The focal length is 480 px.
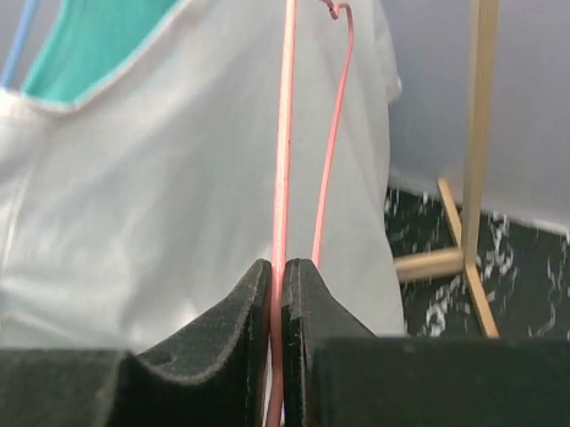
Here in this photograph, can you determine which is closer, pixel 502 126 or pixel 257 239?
pixel 257 239

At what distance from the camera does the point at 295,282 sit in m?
0.12

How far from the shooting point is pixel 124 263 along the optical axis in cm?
32.8

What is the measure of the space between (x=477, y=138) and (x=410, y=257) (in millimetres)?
221

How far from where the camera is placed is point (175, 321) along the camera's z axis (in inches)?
15.23

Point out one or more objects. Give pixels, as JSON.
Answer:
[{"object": "pink hanger", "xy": [283, 100]}]

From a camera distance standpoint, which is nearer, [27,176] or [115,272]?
[27,176]

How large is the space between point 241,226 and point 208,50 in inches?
6.36

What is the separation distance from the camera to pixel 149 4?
36.0 cm

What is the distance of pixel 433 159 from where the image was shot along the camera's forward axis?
665 millimetres

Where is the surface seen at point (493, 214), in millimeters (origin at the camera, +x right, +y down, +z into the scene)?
(287, 2, 648)

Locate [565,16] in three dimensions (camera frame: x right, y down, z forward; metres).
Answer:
(0.262, -0.184, 0.433)

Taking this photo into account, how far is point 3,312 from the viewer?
11.33 inches

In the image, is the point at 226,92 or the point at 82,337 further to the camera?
the point at 226,92

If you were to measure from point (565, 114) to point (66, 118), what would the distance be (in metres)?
0.49

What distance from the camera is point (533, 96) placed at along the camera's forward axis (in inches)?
20.09

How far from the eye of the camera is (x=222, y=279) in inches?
17.30

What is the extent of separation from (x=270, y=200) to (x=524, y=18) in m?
0.30
